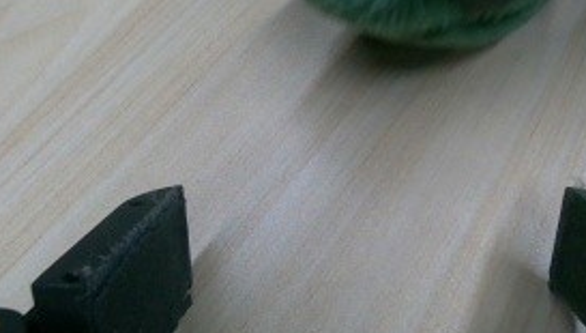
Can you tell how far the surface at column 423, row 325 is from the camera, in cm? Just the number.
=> 9.6
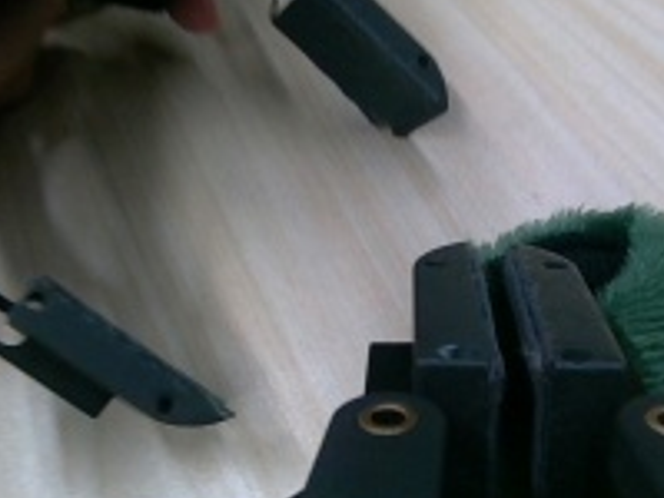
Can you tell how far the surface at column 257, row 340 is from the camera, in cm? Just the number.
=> 15.9
